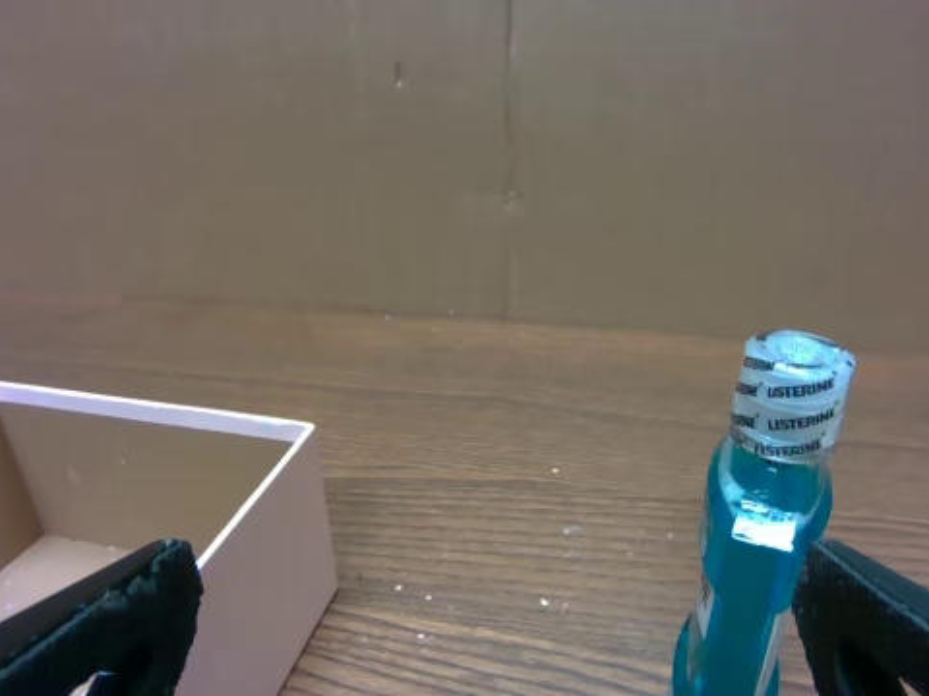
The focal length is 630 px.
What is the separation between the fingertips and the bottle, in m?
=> 0.135
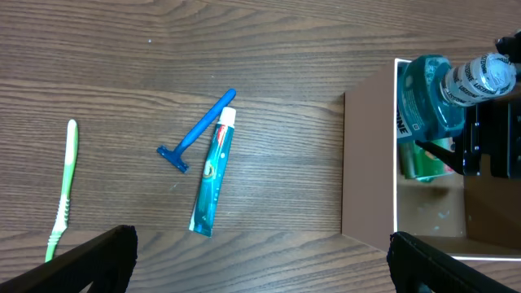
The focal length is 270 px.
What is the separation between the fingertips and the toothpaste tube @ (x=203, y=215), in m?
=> 0.203
